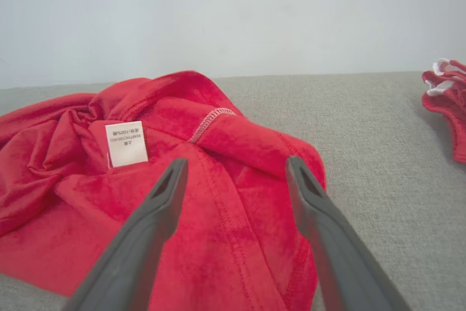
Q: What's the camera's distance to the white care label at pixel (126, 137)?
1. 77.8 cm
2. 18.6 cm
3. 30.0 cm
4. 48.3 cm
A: 2. 18.6 cm
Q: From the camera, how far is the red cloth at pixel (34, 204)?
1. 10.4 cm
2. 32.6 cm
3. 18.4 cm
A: 3. 18.4 cm
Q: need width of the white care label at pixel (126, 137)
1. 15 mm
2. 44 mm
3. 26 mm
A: 3. 26 mm
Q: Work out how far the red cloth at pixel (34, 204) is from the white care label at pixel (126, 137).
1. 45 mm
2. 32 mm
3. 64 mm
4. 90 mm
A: 4. 90 mm
